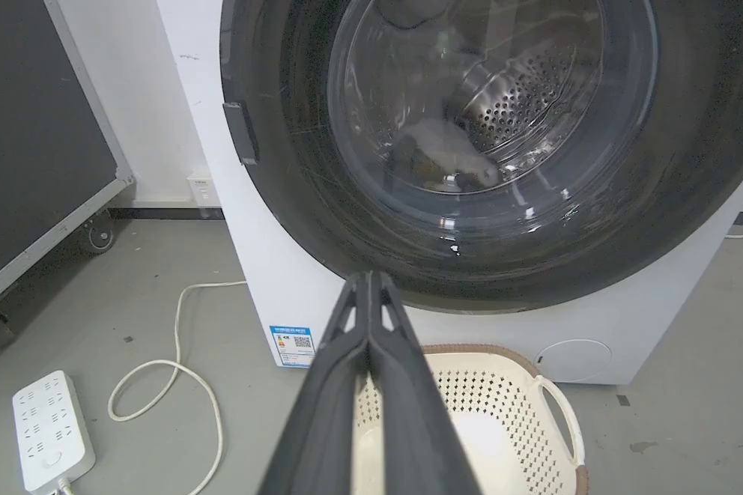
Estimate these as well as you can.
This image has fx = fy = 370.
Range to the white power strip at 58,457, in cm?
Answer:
Looks like 56.5cm.
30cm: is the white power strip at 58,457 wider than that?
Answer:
no
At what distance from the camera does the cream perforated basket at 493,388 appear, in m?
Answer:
0.565m from the camera.
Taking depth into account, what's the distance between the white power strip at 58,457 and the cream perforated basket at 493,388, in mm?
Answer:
It comes to 708mm.
